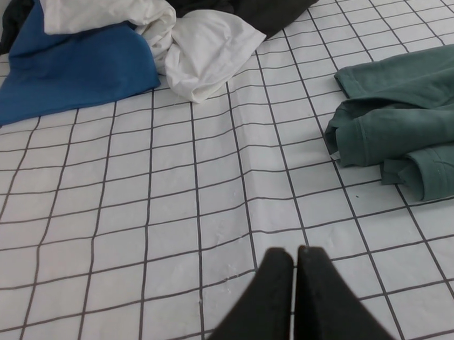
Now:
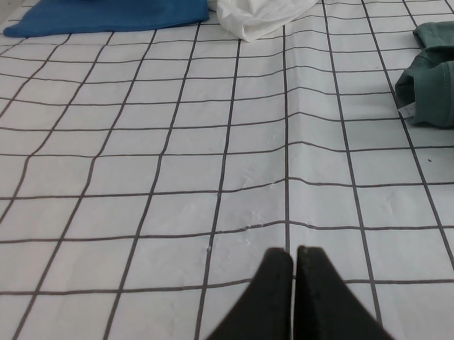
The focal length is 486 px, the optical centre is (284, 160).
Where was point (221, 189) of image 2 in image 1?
[201, 248]
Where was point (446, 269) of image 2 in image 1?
[375, 286]
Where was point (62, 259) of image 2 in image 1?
[88, 329]
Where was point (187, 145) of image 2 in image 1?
[166, 212]
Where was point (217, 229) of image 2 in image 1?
[203, 284]
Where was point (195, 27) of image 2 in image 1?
[150, 94]
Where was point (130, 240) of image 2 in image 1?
[138, 304]
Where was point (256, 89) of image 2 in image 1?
[213, 150]
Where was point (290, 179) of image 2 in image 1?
[253, 232]
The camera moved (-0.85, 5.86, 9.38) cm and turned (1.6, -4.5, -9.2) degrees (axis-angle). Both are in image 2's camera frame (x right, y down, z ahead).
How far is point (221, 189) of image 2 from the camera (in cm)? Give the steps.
Match in image 1: (201, 248)
Lens distortion: small
Without the rotation = (201, 248) rotated by (-1.6, 4.5, 9.2) degrees = (225, 250)
Shift in y = 250 - 189 = 61 px
Pixels from centre = 250 - 160 = 90 px
Depth = (focal length * move down - pixels from centre * move ahead) / shift = (486 * 5.86 - 90 * 9.38) / 61 = (2847.96 - 844.2) / 61 = 2003.76 / 61 = 32.8 cm
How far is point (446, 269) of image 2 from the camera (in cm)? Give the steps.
Match in image 1: (375, 286)
Lens distortion: small
Without the rotation = (375, 286) rotated by (-1.6, 4.5, 9.2) degrees = (393, 319)
Shift in x = 393 - 446 = -53 px
Pixels from centre = 393 - 284 = 109 px
Depth = (focal length * move right - pixels from centre * move ahead) / shift = (486 * (-0.85) - 109 * 9.38) / (-53) = (-413.1 - 1022.42) / (-53) = -1435.52 / (-53) = 27.1 cm
